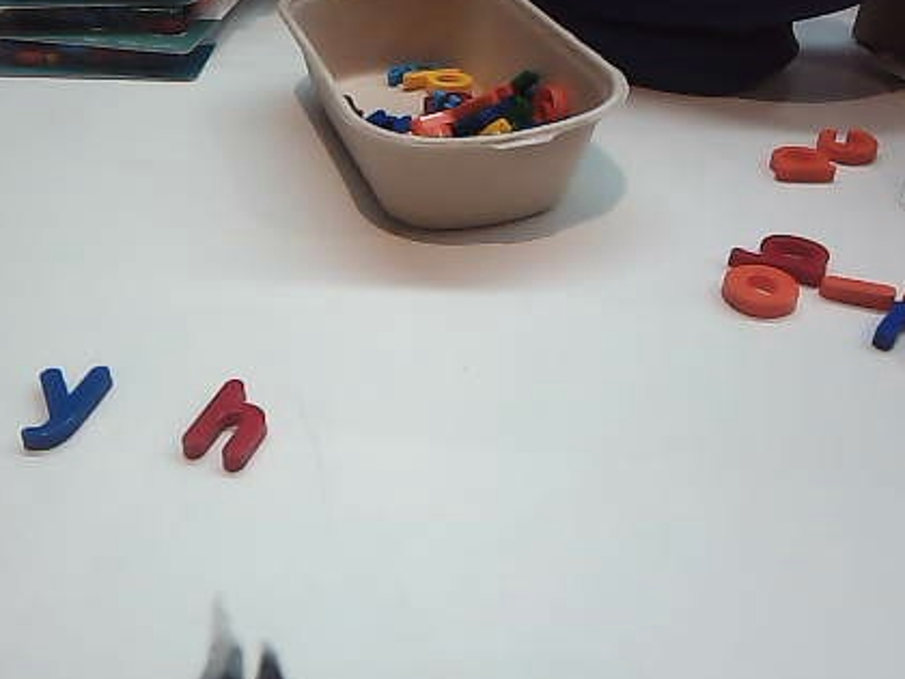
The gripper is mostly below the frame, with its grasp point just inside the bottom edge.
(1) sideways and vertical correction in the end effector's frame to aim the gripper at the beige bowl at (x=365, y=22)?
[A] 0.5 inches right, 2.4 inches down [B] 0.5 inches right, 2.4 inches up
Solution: A
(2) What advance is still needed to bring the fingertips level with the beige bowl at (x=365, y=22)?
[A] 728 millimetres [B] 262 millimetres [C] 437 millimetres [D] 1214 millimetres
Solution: C
